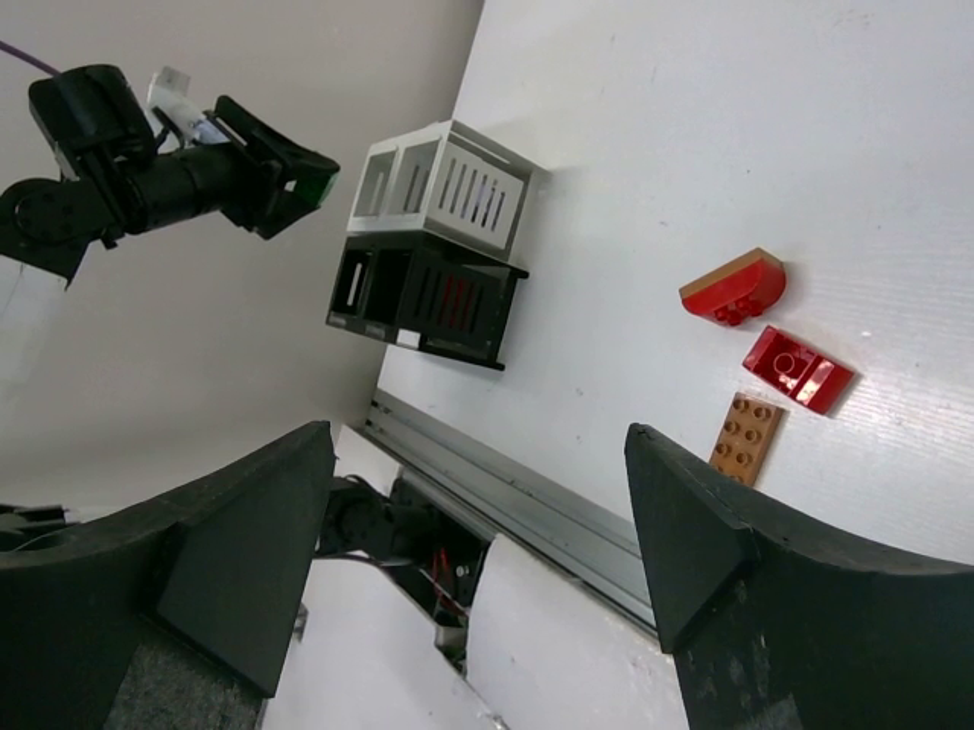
### Sorting the orange-brown brick located at (x=744, y=438) and the curved red brick located at (x=734, y=286) by pixel row counted from the top, largest first, which ends up first in the list: the curved red brick located at (x=734, y=286) or the orange-brown brick located at (x=744, y=438)?
the orange-brown brick

### Would at least one of these be false in the camera view: 'the orange-brown brick located at (x=744, y=438) is right of the gripper', 'the gripper is left of the orange-brown brick located at (x=744, y=438)'?
no

